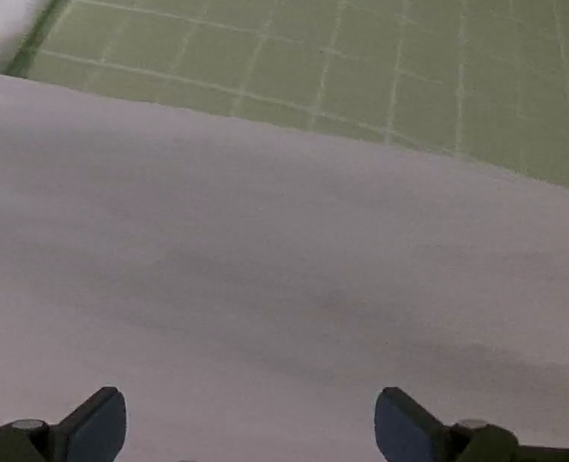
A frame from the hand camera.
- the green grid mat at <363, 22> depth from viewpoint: 31.2 cm
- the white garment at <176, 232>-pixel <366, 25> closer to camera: The white garment at <176, 232>
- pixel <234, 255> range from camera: 23.8 cm
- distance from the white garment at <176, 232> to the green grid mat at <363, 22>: 17.2 cm
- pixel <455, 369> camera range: 22.9 cm
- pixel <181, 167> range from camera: 25.2 cm
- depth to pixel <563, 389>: 23.1 cm
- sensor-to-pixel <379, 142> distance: 27.4 cm
